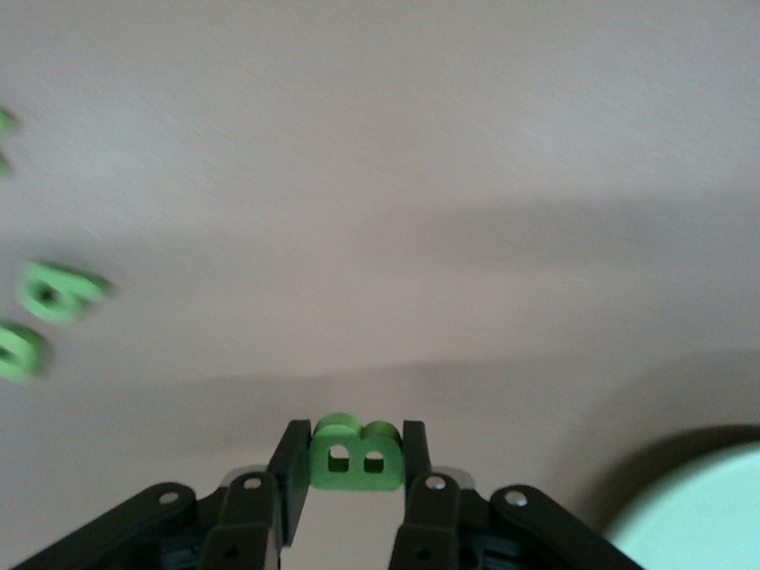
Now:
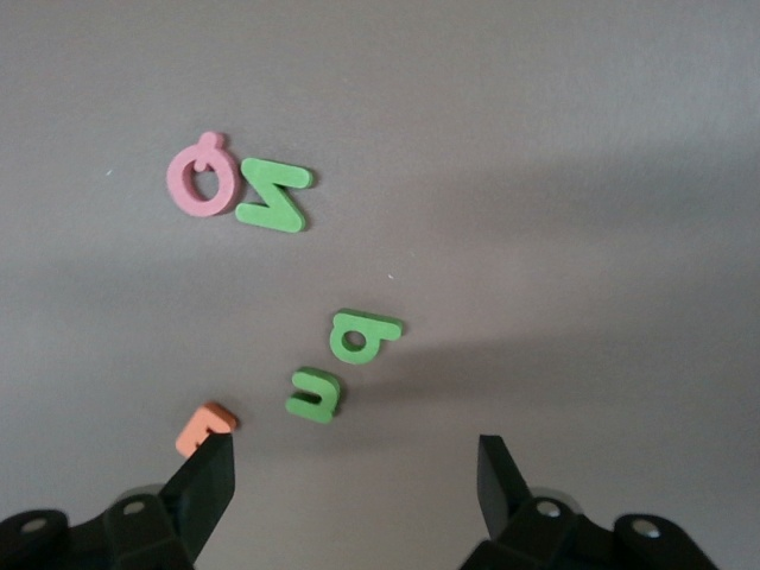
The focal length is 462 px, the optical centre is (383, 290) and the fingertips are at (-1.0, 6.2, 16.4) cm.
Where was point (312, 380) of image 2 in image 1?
[3, 334]
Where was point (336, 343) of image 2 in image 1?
[26, 294]
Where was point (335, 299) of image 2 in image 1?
[29, 248]
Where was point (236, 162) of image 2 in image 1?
out of view
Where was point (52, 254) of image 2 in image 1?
out of view
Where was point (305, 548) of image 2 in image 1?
out of view
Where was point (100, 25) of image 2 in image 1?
out of view
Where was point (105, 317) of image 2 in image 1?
out of view
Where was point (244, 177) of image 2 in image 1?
out of view
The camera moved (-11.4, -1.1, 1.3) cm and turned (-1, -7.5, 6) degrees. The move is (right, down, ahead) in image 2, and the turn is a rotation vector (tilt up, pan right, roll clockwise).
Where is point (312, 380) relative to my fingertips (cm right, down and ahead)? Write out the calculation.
In image 1: (3, 334)
Lens distortion: small
Without the rotation = (3, 334) rotated by (1, 7.5, -6) degrees = (101, 355)
Shift in x = 101 - 312 = -211 px
Pixels from centre = 101 - 383 = -282 px
Depth = (focal length * move right - pixels from centre * move ahead) / shift = (462 * (-11.4) - (-282) * 1.3) / (-211) = (-5266.8 - (-366.6)) / (-211) = -4900.2 / (-211) = 23.2 cm
Right of the camera = (x - centre x) * depth / focal length = (312 - 383) * 23.2 / 462 = -3.6 cm
Down from the camera = (y - centre y) * depth / focal length = (380 - 290) * 23.2 / 462 = 4.5 cm
Offset = (right, down, depth) - fingertips = (-3.6, 4.5, 23.2) - (-1.0, 6.2, 16.4) = (-2.6, -1.7, 6.8) cm
Between the fingers? no
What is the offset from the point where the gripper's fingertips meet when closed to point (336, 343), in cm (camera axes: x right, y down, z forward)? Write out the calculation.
In image 1: (26, 294)
Lens distortion: small
Without the rotation = (26, 294) rotated by (1, 7.5, -6) degrees = (116, 317)
Shift in x = 116 - 336 = -220 px
Pixels from centre = 116 - 383 = -267 px
Depth = (focal length * move right - pixels from centre * move ahead) / shift = (462 * (-11.4) - (-267) * 1.3) / (-220) = (-5266.8 - (-347.1)) / (-220) = -4919.7 / (-220) = 22.4 cm
Right of the camera = (x - centre x) * depth / focal length = (336 - 383) * 22.4 / 462 = -2.3 cm
Down from the camera = (y - centre y) * depth / focal length = (343 - 290) * 22.4 / 462 = 2.6 cm
Offset = (right, down, depth) - fingertips = (-2.3, 2.6, 22.4) - (-1.0, 6.2, 16.4) = (-1.3, -3.6, 6.0) cm
Between the fingers? no
